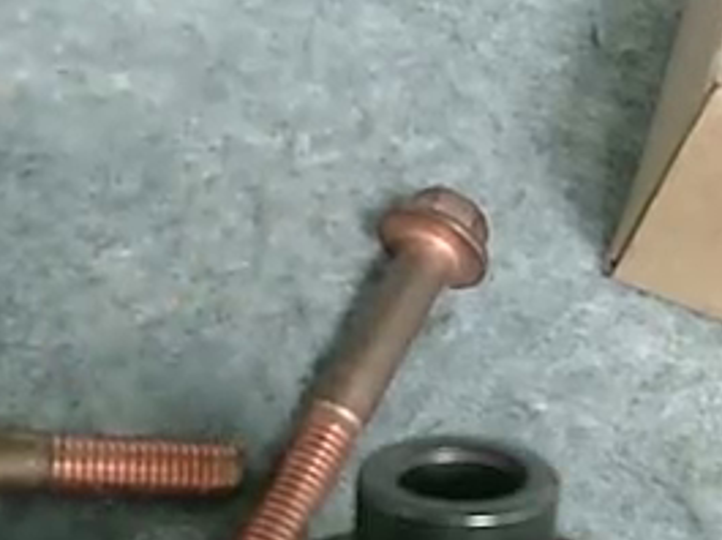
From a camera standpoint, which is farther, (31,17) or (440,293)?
(31,17)

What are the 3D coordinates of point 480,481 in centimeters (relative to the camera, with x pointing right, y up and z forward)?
(1.2, -2.2, 12.4)

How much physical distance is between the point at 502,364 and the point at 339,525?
1.64 inches

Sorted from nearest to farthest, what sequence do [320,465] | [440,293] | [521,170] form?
1. [320,465]
2. [440,293]
3. [521,170]

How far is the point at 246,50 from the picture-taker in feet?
0.80

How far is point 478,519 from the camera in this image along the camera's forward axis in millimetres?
110

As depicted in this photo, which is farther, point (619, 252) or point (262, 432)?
point (619, 252)

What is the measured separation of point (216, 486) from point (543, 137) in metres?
0.10

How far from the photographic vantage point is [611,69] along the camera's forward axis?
257 millimetres

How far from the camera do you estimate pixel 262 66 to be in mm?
241

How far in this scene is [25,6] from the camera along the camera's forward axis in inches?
9.44

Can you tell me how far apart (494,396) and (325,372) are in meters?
0.03

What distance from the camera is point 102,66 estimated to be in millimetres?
234

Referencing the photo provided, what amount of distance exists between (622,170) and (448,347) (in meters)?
0.06

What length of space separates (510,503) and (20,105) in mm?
143

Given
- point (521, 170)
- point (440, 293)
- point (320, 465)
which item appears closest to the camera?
point (320, 465)

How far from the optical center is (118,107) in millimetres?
229

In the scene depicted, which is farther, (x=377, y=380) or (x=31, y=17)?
(x=31, y=17)

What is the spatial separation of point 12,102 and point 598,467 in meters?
0.12

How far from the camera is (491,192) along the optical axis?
0.23 m

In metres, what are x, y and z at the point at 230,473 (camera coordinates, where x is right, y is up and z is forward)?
(-0.019, -0.031, 0.187)

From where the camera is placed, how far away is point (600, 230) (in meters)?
0.23

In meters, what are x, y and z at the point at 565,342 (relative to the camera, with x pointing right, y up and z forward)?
(0.036, -0.013, 0.215)
